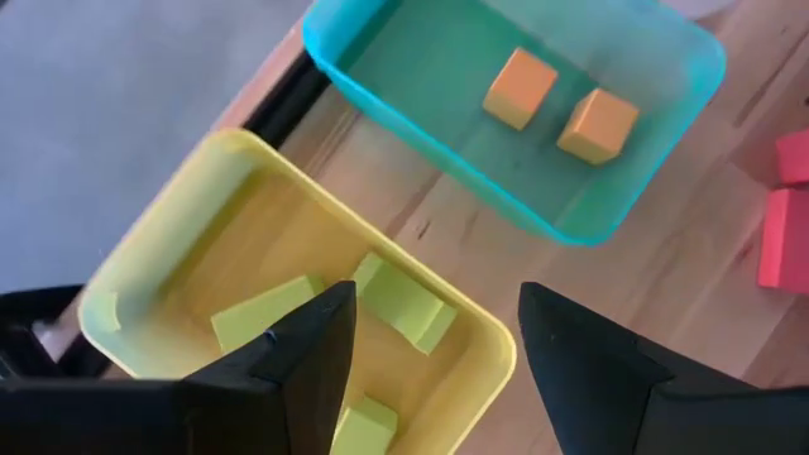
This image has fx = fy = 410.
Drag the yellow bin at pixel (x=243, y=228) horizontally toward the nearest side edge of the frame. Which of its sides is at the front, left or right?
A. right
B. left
B. left

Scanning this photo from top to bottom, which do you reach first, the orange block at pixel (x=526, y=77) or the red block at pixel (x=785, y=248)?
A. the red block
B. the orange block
B. the orange block

